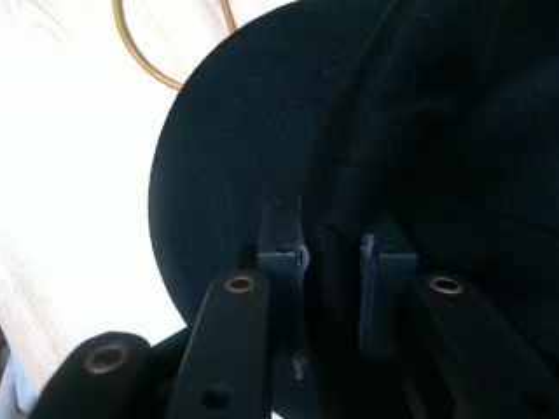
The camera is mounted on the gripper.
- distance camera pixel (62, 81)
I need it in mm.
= 282
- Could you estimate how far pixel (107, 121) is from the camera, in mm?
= 280
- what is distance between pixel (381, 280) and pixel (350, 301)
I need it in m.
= 0.012
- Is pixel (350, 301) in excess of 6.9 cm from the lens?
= yep
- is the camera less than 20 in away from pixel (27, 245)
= yep
